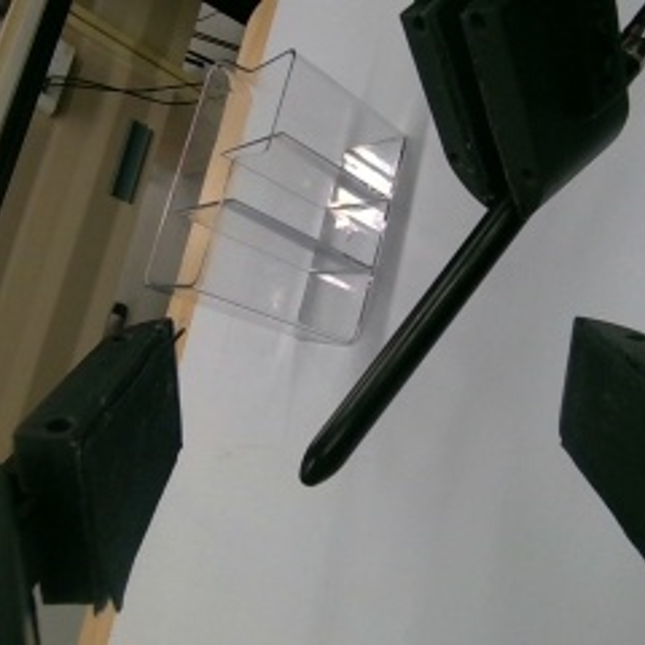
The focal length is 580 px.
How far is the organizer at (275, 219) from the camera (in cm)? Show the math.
True size ≈ 12.5 cm
Edge pixels: (249, 309), (324, 73)
Size in pixels = √((324 - 249)² + (309 - 73)²) = 248 px
Distance = focal length × true size / size in pixels = 580 × 12.5 / 248 = 29.2 cm
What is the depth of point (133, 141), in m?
1.489
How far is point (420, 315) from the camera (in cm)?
11.2
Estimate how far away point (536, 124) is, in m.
0.093
